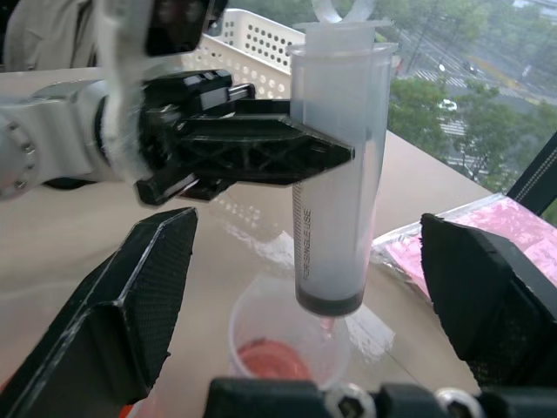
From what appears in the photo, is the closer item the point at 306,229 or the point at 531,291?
the point at 531,291

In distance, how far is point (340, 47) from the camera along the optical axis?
0.448 feet

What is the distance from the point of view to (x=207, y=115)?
17.4cm

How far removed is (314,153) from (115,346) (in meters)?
0.10

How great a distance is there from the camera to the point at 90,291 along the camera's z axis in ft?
0.20

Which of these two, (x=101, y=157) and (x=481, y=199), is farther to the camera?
(x=481, y=199)

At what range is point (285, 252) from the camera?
342 mm

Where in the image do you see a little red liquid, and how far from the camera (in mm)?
(265, 359), 244 mm

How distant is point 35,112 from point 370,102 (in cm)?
17.8

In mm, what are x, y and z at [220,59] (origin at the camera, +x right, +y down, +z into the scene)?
(-69, -188, 436)

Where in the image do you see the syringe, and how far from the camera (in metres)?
(335, 174), 0.156 metres

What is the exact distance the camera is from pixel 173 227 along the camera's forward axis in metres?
0.08

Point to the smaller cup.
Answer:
(287, 349)

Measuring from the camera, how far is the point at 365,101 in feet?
0.47

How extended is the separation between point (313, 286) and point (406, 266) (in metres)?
0.18

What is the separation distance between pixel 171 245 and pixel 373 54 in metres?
0.11

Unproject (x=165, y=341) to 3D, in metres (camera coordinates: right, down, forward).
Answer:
(-0.025, 0.031, 0.078)

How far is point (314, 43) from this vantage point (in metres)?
0.14

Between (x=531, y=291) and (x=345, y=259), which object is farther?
(x=345, y=259)

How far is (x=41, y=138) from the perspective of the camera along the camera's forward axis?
0.19 metres
